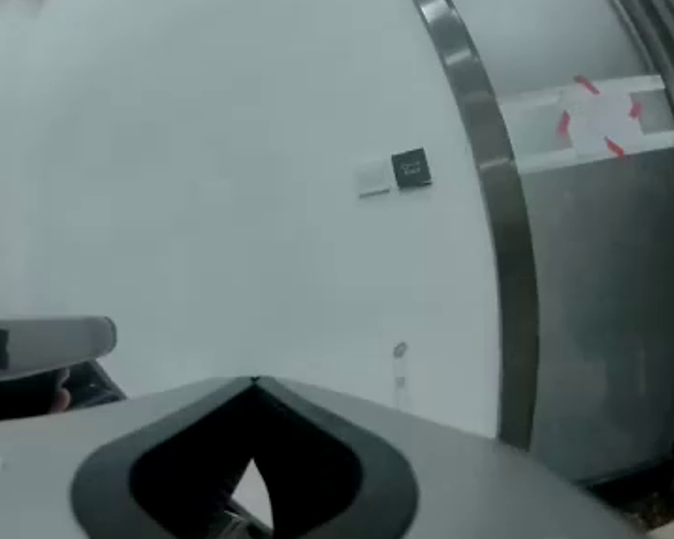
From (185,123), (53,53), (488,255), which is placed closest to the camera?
(488,255)

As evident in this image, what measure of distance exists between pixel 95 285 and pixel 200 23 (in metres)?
1.254

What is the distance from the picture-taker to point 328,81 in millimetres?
748

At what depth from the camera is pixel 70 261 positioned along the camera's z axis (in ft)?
3.417

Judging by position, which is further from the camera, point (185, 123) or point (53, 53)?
point (53, 53)

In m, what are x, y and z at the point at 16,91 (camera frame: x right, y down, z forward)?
(-2.525, -1.442, 1.092)

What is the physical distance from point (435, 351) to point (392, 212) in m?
0.394

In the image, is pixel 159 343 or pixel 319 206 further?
pixel 159 343

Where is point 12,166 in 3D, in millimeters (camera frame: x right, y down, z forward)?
(-2335, -722, 1139)

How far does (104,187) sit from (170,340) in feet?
2.455

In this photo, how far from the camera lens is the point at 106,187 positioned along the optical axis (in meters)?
0.942

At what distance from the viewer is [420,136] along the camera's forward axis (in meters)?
0.730

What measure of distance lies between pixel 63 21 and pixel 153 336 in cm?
225.9

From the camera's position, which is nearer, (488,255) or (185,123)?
(488,255)

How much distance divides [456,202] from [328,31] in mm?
647

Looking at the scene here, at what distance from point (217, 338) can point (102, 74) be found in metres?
1.397

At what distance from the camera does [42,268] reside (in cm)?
111.5

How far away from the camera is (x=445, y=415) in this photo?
0.801 meters

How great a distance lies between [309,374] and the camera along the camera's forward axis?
2.833 feet

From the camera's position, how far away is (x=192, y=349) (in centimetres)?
93.8

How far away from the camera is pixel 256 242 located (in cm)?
84.6

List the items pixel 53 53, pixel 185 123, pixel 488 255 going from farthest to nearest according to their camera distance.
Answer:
pixel 53 53
pixel 185 123
pixel 488 255

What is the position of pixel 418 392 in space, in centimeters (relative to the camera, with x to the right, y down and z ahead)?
(24.2, 35.0, 80.9)
